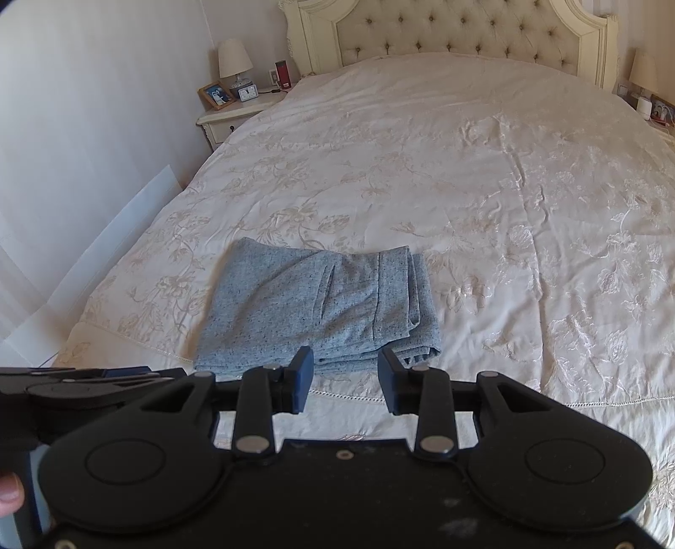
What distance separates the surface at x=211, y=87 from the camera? Around 159.4 centimetres.
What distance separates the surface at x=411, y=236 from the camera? Around 53.3 centimetres.
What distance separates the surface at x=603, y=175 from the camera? Around 61.4 centimetres.
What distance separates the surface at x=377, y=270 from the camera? Around 45.0 centimetres.
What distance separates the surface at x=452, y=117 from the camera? Around 89.6 centimetres.
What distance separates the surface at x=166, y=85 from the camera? Around 132.4 centimetres.
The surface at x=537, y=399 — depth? Roughly 7.2 centimetres.
